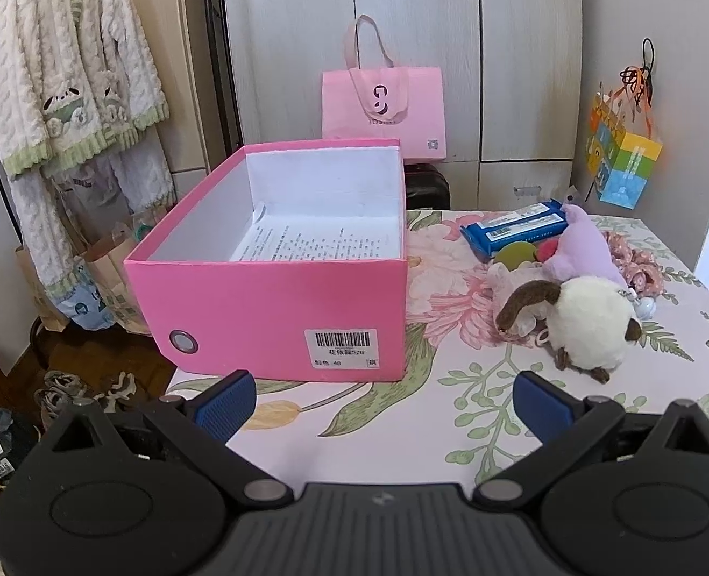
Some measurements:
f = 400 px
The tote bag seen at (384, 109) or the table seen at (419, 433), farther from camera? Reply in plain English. Looking at the tote bag seen at (384, 109) and the table seen at (419, 433), the one further back is the tote bag.
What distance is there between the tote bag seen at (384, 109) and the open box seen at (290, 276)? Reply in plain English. The 3D distance between the tote bag seen at (384, 109) and the open box seen at (290, 276) comes to 33.1 inches.
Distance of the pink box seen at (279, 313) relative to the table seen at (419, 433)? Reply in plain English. The distance separating the table seen at (419, 433) and the pink box seen at (279, 313) is roughly 4.9 inches.
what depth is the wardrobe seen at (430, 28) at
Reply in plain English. The depth of the wardrobe seen at (430, 28) is 36.3 inches.
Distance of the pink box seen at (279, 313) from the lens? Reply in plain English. In this image, the depth of the pink box seen at (279, 313) is roughly 10.5 inches.
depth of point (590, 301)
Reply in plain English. The camera is separated from point (590, 301) by 10.4 inches.
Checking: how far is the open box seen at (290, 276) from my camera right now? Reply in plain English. The image puts the open box seen at (290, 276) at a depth of 9.7 inches.
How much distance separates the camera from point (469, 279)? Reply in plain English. Looking through the camera, point (469, 279) is about 16.0 inches away.
